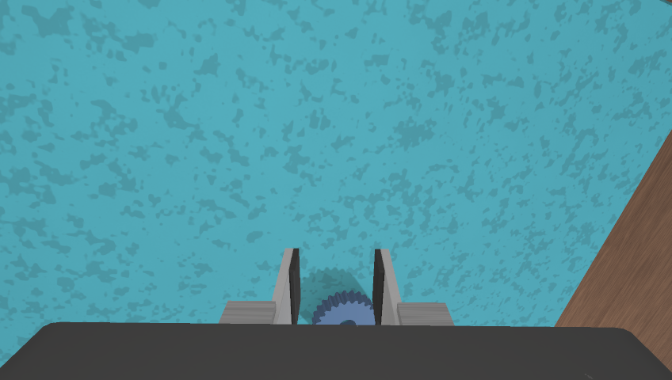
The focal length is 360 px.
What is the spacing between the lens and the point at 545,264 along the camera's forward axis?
0.253 metres

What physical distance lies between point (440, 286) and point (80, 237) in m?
0.205

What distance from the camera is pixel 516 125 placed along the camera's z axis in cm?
20.1

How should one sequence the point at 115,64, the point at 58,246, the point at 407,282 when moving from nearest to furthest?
1. the point at 115,64
2. the point at 58,246
3. the point at 407,282

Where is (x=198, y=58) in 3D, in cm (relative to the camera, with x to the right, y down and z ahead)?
(-5.8, -5.5, 15.3)

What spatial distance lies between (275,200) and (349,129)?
53 millimetres

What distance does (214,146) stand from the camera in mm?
169

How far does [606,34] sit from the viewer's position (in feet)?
0.627

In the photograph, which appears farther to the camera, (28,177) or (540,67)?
(540,67)

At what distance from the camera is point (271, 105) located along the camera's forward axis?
0.167 meters

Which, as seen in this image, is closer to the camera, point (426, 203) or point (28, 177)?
point (28, 177)

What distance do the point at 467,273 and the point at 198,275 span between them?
0.167m

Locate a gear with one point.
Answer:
[345,309]

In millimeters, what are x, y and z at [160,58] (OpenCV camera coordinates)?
(-72, -54, 149)

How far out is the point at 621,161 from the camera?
0.230 meters

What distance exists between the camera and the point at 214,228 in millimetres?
186

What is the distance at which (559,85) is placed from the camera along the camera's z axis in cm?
19.7

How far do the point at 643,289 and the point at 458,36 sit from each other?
1.619 metres
